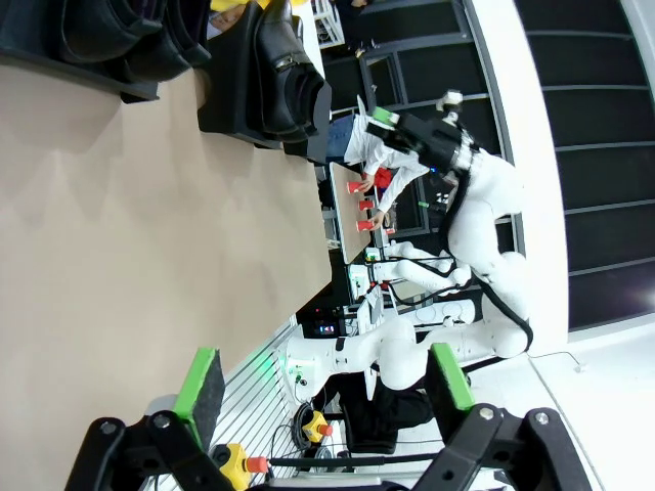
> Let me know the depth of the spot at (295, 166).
1017 millimeters
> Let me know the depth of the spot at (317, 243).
1146 millimeters
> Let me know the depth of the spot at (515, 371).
3833 millimeters
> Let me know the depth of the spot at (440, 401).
126 millimeters
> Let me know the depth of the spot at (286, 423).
1013 millimeters
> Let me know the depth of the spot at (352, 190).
2419 millimeters
